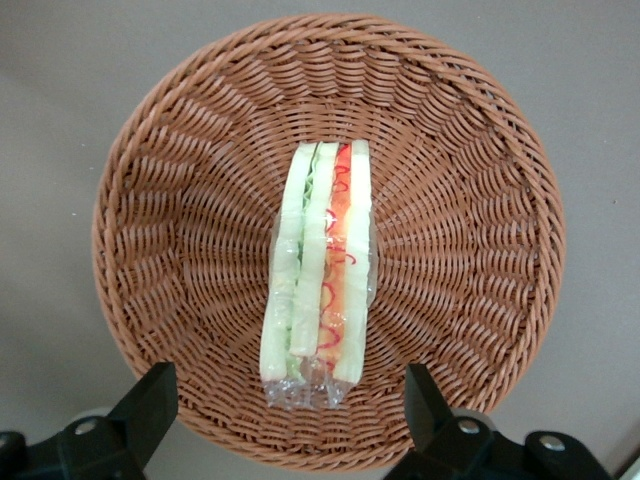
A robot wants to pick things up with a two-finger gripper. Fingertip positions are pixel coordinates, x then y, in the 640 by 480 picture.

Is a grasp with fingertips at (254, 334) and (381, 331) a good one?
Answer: Yes

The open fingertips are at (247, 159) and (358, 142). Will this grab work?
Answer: No

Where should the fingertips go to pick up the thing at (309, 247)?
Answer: [[245, 294], [398, 295]]

